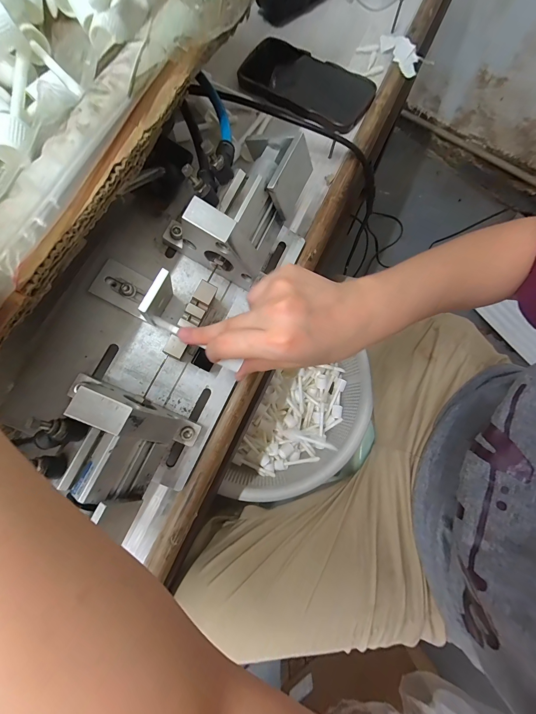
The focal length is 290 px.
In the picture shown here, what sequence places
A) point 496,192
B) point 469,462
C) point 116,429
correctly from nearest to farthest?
point 116,429, point 469,462, point 496,192

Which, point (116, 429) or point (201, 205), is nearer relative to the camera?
point (116, 429)

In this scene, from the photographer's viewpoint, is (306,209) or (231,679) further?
(306,209)

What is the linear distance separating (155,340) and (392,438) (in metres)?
0.327

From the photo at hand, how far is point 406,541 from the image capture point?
33.3 cm

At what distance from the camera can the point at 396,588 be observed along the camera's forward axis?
317mm

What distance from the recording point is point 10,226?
15.9cm

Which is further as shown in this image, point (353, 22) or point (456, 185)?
point (456, 185)

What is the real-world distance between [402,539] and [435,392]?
185 millimetres

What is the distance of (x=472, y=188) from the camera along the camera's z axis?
118.7 cm

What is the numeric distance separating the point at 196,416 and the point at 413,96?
1574 millimetres

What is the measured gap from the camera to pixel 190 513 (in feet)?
0.892

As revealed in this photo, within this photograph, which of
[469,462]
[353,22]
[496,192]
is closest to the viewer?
[469,462]

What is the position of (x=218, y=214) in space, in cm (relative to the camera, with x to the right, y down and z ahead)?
(-3.7, -10.7, 21.8)

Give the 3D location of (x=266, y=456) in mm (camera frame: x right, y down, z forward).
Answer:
(-3, 167, 486)

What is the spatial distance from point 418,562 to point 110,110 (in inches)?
19.16

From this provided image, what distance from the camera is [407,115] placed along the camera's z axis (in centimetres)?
120.2

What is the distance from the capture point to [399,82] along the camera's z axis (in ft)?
1.203

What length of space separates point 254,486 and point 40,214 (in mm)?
412

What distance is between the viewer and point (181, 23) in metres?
0.190

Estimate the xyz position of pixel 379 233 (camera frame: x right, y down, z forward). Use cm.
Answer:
(46.0, -50.7, 119.0)

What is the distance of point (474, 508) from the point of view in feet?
0.714

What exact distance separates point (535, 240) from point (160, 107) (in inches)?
12.16
